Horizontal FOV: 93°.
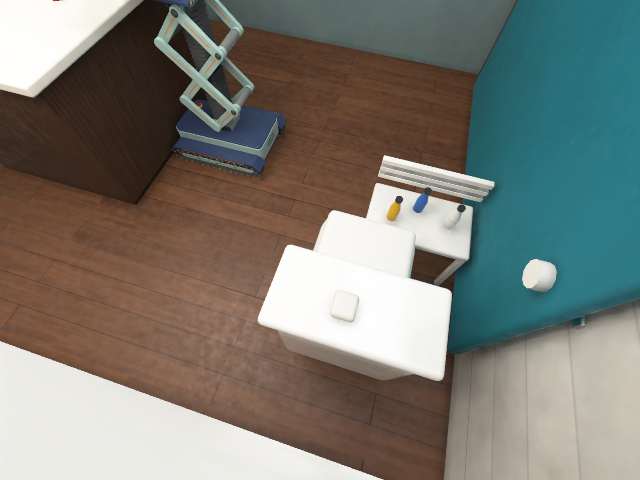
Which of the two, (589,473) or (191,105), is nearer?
(589,473)

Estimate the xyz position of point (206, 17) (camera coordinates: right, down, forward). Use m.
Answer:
(-0.564, -1.106, 1.517)

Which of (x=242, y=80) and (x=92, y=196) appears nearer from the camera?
(x=242, y=80)

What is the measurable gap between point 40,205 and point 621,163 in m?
2.803

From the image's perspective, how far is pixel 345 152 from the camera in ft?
7.367

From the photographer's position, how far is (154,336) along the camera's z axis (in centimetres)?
160.7

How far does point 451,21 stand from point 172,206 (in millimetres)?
2568

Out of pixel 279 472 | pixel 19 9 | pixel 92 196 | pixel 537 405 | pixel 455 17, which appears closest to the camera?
pixel 279 472

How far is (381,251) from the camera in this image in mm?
1275

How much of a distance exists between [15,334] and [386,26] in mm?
3324

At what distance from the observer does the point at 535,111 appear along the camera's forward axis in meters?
1.245

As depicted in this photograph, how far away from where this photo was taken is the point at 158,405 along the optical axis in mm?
114

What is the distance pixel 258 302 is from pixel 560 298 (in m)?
1.345

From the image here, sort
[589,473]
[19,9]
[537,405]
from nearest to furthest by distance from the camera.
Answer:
[589,473] < [537,405] < [19,9]

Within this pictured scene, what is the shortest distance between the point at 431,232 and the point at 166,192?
1684mm

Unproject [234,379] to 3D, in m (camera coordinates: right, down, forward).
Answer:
(-0.427, 0.696, 1.523)

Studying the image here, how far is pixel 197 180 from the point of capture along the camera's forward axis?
2089mm

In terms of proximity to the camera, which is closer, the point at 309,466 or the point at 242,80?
the point at 309,466

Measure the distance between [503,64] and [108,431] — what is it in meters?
2.345

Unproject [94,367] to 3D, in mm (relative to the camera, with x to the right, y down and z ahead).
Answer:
(-1131, 639, 1530)

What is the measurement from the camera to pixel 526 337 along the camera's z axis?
106.5 centimetres

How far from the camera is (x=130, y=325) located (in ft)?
5.348

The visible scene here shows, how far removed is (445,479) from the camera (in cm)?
134.4
